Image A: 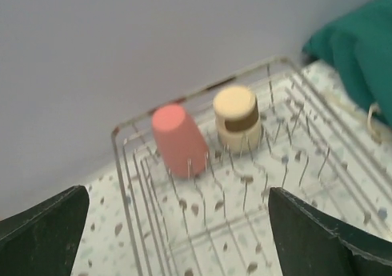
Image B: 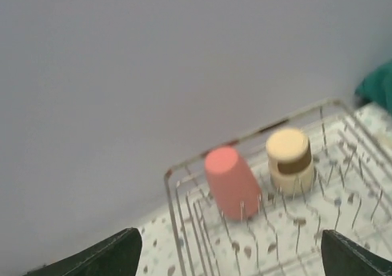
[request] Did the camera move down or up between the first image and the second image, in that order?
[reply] up
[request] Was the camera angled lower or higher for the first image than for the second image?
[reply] lower
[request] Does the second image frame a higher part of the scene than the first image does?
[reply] yes
